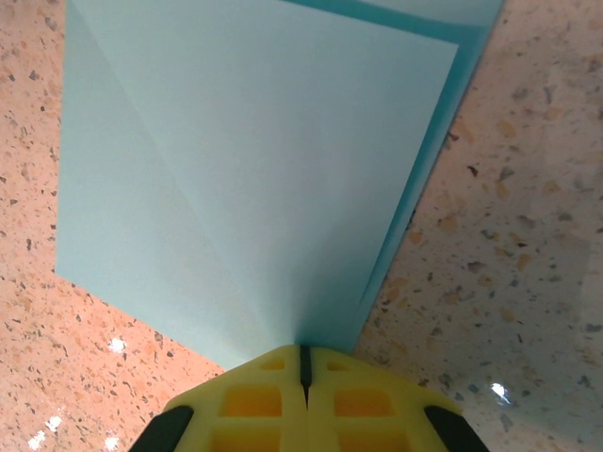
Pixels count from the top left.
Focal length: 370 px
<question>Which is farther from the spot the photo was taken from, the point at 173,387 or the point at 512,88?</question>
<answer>point at 173,387</answer>
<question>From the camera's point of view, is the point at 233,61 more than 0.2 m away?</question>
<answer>no</answer>
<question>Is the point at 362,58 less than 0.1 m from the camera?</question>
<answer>yes</answer>
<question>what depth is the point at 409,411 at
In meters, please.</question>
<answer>0.060</answer>
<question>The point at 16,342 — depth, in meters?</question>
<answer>0.139</answer>
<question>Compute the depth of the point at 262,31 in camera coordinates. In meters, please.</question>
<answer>0.074</answer>
